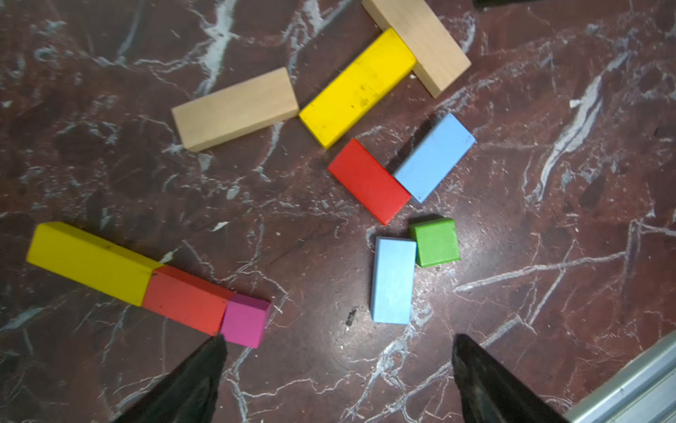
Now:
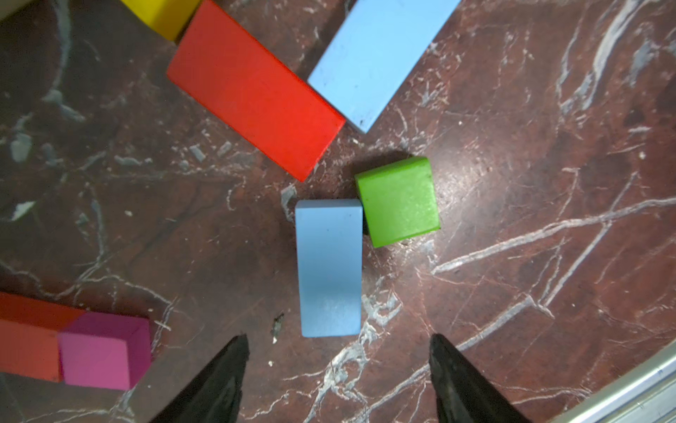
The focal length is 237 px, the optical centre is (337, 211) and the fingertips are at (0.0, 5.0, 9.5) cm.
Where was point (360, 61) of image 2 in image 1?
[421, 170]
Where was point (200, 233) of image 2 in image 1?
[315, 250]
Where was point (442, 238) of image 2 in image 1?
[460, 269]
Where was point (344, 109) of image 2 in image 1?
[411, 191]
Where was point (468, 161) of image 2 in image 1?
[475, 223]
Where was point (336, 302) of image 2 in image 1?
[396, 300]
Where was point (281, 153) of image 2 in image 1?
[377, 209]
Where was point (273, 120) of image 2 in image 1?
[375, 193]
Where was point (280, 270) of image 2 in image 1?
[358, 279]
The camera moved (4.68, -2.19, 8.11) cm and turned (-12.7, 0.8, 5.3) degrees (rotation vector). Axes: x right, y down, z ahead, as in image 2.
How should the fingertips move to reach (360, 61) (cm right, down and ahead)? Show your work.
In image 1: (421, 170)
Lens distortion: small
Corrected for the turn = (421, 170) rotated by (12.7, -0.8, -5.3) degrees = (416, 105)
Shift in x = 416 - 360 = 56 px
Pixels from centre = 416 - 337 = 79 px
Depth = (focal length * move right - pixels from centre * move ahead) / shift = (237 * 4.68 - 79 * 8.11) / 56 = (1109.16 - 640.69) / 56 = 468.47 / 56 = 8.4 cm
Right of the camera: about 0.8 cm
Down from the camera: about -4.9 cm
From the fingertips = (right, down, depth) - fingertips = (0.8, -4.9, 8.4) - (0.0, 5.0, 9.5) = (0.8, -9.9, -1.1) cm
If I closed now, would that point be between the fingertips? no
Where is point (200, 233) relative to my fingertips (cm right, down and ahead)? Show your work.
In image 1: (315, 250)
Lens distortion: small
Corrected for the turn = (315, 250) rotated by (12.7, -0.8, -5.3) degrees = (313, 199)
Shift in x = 313 - 200 = 113 px
Pixels from centre = 313 - 337 = -24 px
Depth = (focal length * move right - pixels from centre * move ahead) / shift = (237 * 4.68 - (-24) * 8.11) / 113 = (1109.16 - (-194.64)) / 113 = 1303.8 / 113 = 11.5 cm
Right of the camera = (x - centre x) * depth / focal length = (200 - 337) * 11.5 / 237 = -6.6 cm
Down from the camera = (y - centre y) * depth / focal length = (233 - 211) * 11.5 / 237 = 1.1 cm
From the fingertips = (right, down, depth) - fingertips = (-6.6, 1.1, 11.5) - (0.0, 5.0, 9.5) = (-6.6, -3.9, 2.0) cm
If I closed now, would that point be between the fingertips? no
